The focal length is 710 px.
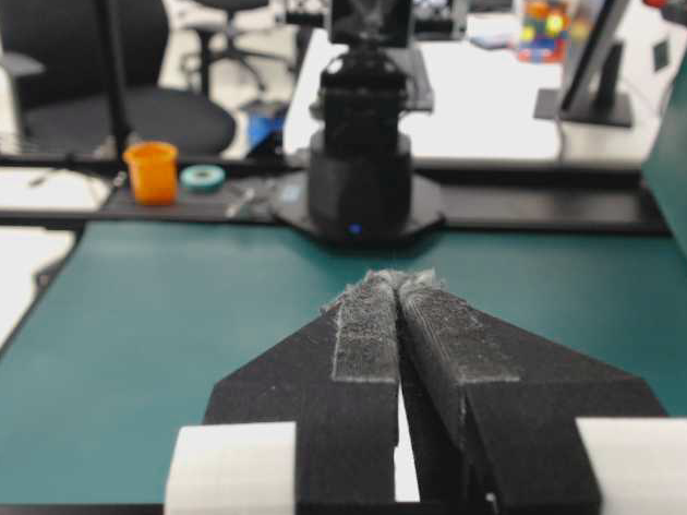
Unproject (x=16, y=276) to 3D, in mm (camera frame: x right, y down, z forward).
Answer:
(-327, 19, 707)

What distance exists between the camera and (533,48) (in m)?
1.555

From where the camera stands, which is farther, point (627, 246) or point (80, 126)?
point (80, 126)

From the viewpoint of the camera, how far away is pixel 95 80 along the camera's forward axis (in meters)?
1.890

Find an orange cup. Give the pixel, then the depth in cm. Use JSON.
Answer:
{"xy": [152, 171], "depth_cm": 82.8}

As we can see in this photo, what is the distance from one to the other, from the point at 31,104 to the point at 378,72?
1.432m

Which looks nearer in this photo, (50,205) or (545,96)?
(50,205)

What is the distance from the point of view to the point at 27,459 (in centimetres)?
49.9

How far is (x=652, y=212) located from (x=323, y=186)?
43.7cm

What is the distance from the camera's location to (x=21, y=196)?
34.64 inches

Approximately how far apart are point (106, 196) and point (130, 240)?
111mm

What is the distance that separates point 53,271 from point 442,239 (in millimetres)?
422

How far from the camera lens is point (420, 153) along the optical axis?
1031 mm

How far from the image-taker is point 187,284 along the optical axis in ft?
2.337

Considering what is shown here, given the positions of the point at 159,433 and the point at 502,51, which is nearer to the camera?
the point at 159,433

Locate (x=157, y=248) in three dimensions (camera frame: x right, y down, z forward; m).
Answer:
(-0.203, -0.010, 0.772)

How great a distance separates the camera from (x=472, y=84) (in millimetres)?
1359

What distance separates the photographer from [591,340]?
65.8 centimetres
